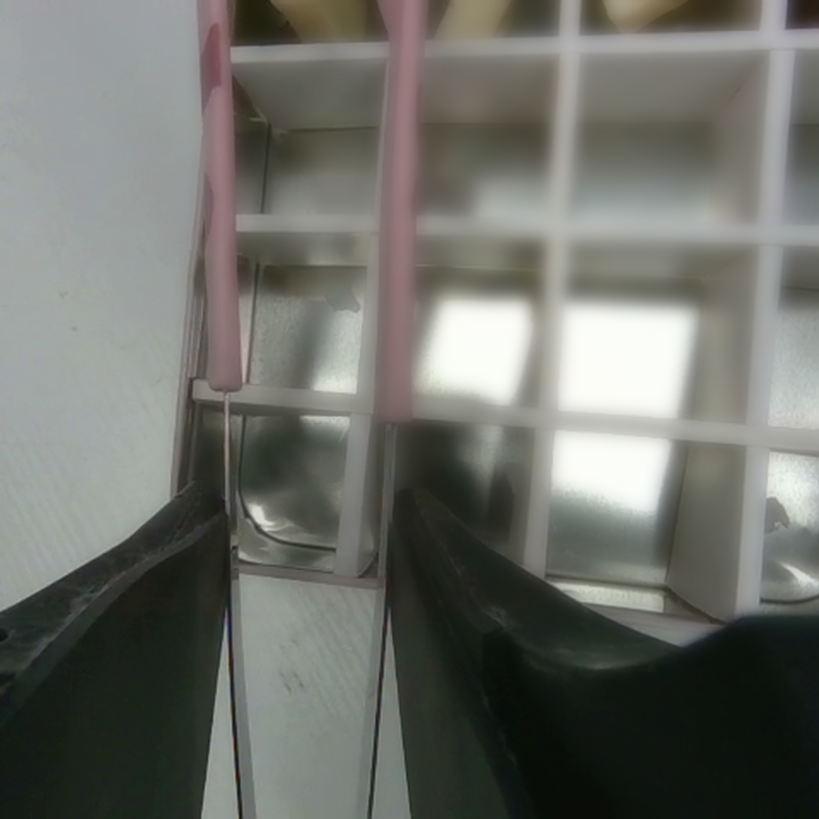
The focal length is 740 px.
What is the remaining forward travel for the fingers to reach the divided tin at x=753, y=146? 3.0 inches
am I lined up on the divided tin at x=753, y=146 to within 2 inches no
